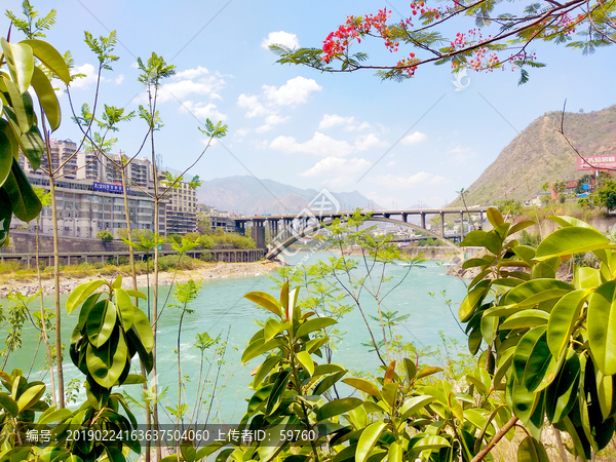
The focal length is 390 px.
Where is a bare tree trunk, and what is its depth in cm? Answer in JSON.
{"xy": [55, 276], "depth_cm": 341.5}
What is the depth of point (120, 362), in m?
2.87
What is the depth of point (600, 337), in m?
2.61
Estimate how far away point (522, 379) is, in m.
2.70
